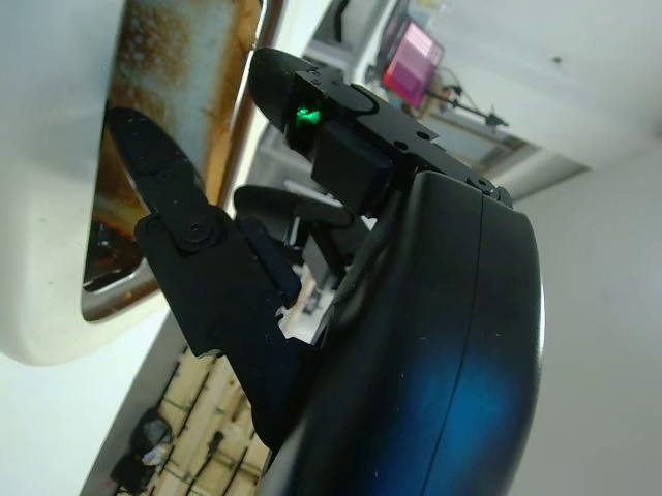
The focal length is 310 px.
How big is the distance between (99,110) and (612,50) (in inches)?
144.59

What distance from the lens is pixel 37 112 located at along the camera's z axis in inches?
2.63

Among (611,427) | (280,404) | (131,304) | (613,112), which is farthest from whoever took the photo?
(613,112)

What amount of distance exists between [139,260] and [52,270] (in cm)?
4.6

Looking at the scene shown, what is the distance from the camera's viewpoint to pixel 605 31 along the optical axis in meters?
2.317

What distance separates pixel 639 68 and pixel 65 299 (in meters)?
3.861

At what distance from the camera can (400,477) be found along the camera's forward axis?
48mm

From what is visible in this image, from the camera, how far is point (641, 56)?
235.3 cm

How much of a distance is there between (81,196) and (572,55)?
12.081 feet

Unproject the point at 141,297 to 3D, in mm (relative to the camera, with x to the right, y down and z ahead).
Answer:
(-78, 23, 135)

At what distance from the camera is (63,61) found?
2.57 inches

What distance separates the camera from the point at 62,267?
3.41 inches

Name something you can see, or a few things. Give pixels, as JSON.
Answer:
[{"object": "toast", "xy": [176, 62]}]

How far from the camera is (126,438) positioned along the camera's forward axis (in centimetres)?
288.1

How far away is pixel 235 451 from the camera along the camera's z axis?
2965mm

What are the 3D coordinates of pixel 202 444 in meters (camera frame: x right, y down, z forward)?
(-1.122, 1.876, 2.899)

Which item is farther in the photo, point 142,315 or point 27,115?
point 142,315

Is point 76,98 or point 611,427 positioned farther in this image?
point 611,427
